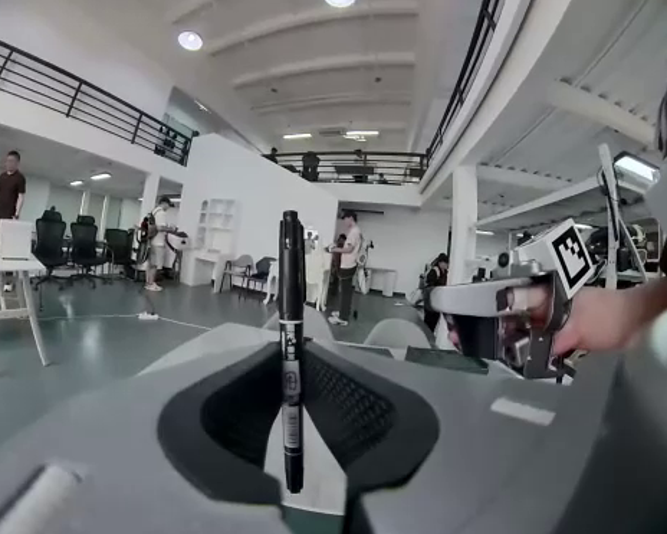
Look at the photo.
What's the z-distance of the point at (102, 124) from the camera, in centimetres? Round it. about 225 cm
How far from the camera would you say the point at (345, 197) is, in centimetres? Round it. about 541 cm
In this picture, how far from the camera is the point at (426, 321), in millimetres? about 4285 mm
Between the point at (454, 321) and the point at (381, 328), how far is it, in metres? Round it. about 0.99 m
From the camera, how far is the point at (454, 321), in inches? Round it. about 10 in
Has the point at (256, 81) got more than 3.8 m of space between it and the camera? yes
